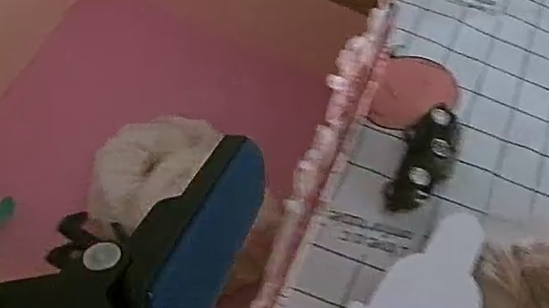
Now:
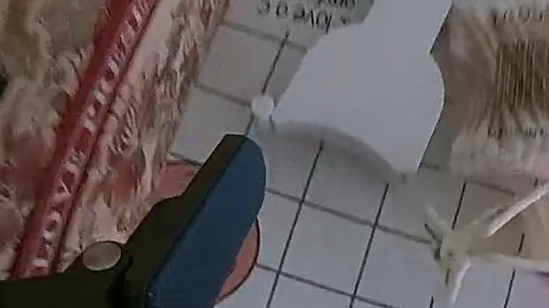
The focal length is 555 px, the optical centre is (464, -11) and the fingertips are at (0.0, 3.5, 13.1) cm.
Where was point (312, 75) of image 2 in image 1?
[389, 288]
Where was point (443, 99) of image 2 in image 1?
[480, 305]
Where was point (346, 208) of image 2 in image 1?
out of view
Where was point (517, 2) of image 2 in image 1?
[531, 240]
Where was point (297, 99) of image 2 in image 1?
[378, 304]
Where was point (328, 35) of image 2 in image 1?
[399, 261]
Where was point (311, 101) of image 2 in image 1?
[388, 305]
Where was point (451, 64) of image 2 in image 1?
[484, 281]
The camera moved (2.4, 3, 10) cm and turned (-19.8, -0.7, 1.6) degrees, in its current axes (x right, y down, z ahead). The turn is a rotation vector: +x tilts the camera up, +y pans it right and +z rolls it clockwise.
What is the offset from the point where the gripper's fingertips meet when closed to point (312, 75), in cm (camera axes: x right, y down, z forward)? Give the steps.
Match in image 1: (389, 288)
Lens distortion: large, but it mostly cancels out here
Corrected for the turn = (389, 288) rotated by (19.8, 0.7, -1.6) degrees = (409, 73)
Disparity in x = 409 - 312 = 97 px
Pixels from centre = 409 - 464 = -55 px
Depth = (focal length × move right - pixels from centre × move ahead) / disparity = (555 × 2.4 - (-55) × 10) / 97 = (1332 - (-550)) / 97 = 1882 / 97 = 19.4 cm
Right of the camera ≈ -5.5 cm
Down from the camera ≈ 3.1 cm
Offset = (right, down, depth) - fingertips = (-5.5, 3.1, 19.4) - (0.0, 3.5, 13.1) = (-5.5, -0.4, 6.3) cm
Between the fingers? no
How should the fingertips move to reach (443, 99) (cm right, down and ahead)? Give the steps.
Match in image 1: (480, 305)
Lens distortion: large, but it mostly cancels out here
Corrected for the turn = (480, 305) rotated by (19.8, 0.7, -1.6) degrees = (490, 85)
Disparity in x = 490 - 443 = 47 px
Pixels from centre = 490 - 464 = 26 px
Depth = (focal length × move right - pixels from centre × move ahead) / disparity = (555 × 2.4 - 26 × 10) / 47 = (1332 - 260) / 47 = 1072 / 47 = 22.8 cm
Right of the camera = (x - centre x) × depth / focal length = (443 - 464) × 22.8 / 555 = -0.9 cm
Down from the camera = (y - centre y) × depth / focal length = (99 - (-11)) × 22.8 / 555 = 4.5 cm
Offset = (right, down, depth) - fingertips = (-0.9, 4.5, 22.8) - (0.0, 3.5, 13.1) = (-0.9, 1.0, 9.7) cm
Between the fingers? no
